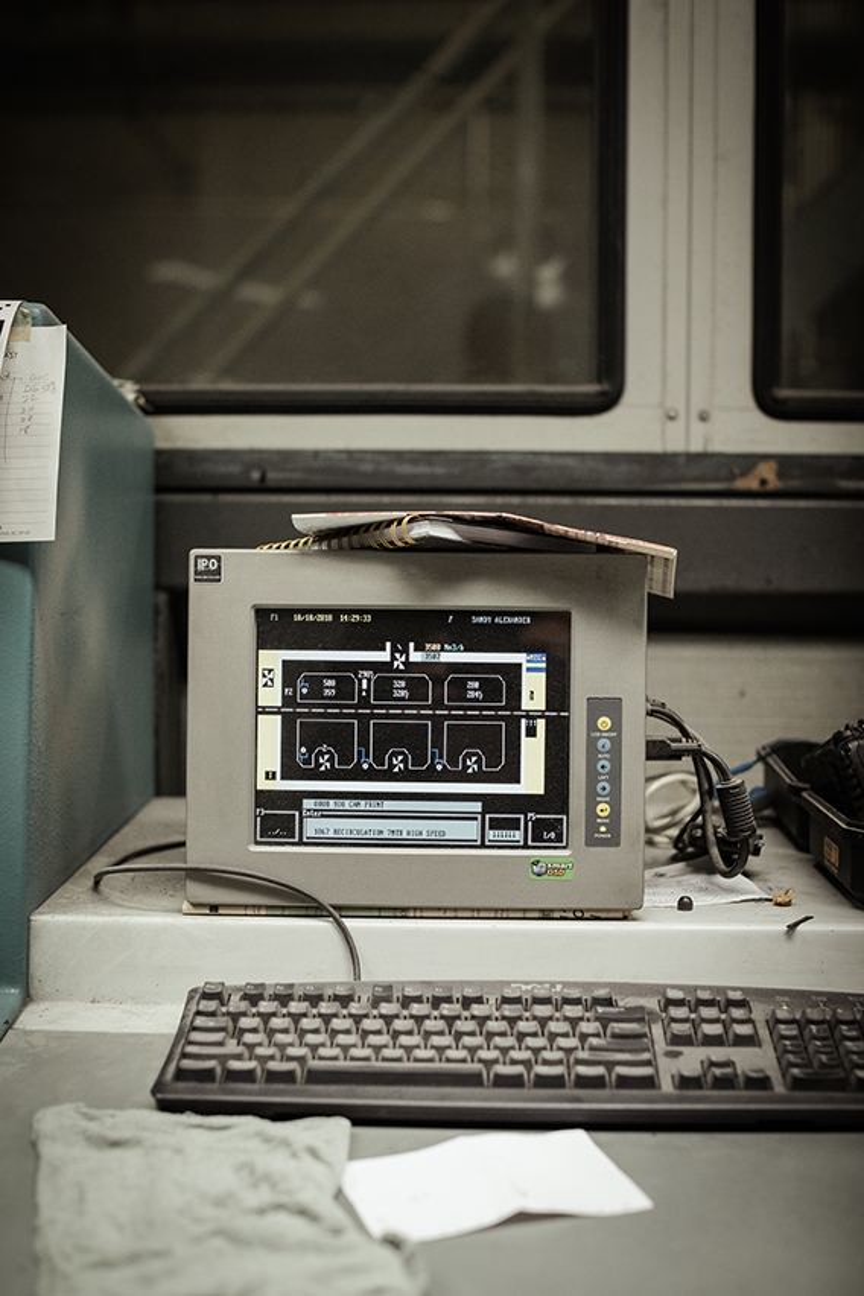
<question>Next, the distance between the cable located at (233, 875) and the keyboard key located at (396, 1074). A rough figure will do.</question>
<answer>That's roughly 8 inches.</answer>
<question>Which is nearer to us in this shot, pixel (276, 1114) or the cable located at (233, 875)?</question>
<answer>Pixel (276, 1114) is nearer.</answer>
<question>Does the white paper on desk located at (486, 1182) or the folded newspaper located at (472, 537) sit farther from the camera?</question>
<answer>The more distant is the folded newspaper.</answer>
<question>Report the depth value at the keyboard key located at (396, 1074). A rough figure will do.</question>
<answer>Approximately 30 inches.</answer>
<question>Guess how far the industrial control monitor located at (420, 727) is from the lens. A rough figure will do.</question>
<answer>I'd say 36 inches.</answer>
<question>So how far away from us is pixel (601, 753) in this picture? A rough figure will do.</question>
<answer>Maybe 35 inches.</answer>
